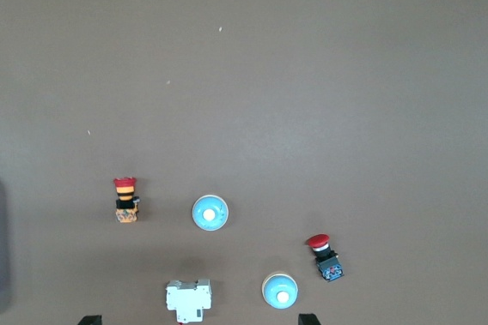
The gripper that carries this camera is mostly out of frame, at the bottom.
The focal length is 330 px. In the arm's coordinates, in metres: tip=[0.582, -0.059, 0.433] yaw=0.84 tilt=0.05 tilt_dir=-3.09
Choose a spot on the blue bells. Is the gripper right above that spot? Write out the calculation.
Blue bells: at (210, 213)
Where the gripper would land: (222, 215)
Error right in the picture ~ -0.018 m
Error up in the picture ~ 0.004 m
Picture right, in the arm's axes = (cos(yaw), sin(yaw)) = (cos(0.84), sin(0.84)) = (0.667, 0.745)
Picture up, in the arm's axes = (-sin(yaw), cos(yaw)) = (-0.745, 0.667)
Move = error right * picture right + error up * picture up = -0.018 * (0.667, 0.745) + 0.004 * (-0.745, 0.667) = (-0.015, -0.011) m
New position = tip + move = (0.582, -0.059) + (-0.015, -0.011) = (0.567, -0.070) m
Distance to move = sqrt((-0.015)**2 + (-0.011)**2) = 0.019 m
Lined up (within 0.02 m)? 0.019 < 0.02, so yes
